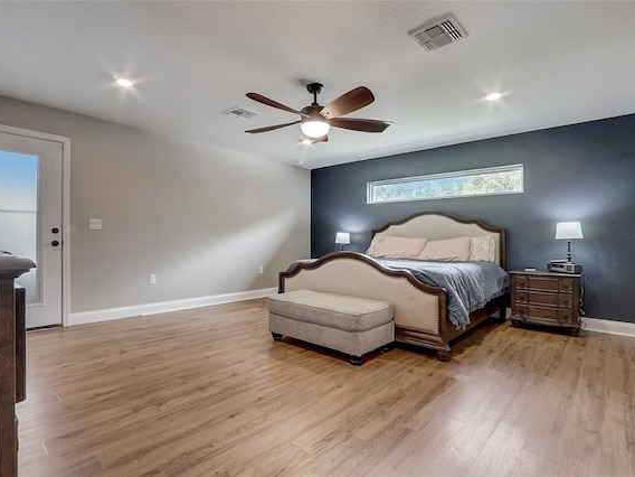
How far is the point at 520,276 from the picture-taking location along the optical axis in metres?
3.91

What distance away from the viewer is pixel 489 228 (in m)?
4.61

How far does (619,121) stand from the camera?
3798mm

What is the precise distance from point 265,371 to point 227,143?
3558 mm

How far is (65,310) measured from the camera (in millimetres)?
3835

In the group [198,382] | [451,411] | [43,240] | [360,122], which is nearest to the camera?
[451,411]

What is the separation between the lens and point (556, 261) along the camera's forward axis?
3.94 metres

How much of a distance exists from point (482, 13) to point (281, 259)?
4.85 metres

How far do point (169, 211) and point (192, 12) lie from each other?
309 cm

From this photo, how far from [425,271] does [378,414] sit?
1473mm

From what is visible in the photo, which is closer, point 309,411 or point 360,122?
point 309,411

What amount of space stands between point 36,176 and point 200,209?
1.92 m

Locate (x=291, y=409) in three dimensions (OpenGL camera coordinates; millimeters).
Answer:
(-159, -1023, -2046)

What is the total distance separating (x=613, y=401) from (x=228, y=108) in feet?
13.1

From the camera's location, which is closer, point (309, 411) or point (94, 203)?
point (309, 411)

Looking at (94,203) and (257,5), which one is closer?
(257,5)

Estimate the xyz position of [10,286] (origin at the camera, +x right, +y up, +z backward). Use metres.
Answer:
(-0.67, -0.10, -0.75)

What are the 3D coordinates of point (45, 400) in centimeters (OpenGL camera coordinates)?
(-171, -102, -214)

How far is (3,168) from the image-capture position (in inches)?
137

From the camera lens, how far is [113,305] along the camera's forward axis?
4.21 meters

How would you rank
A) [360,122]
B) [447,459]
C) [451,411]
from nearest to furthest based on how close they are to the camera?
[447,459] < [451,411] < [360,122]

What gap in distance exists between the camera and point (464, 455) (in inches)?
63.6

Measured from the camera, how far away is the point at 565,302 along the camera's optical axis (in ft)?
11.9
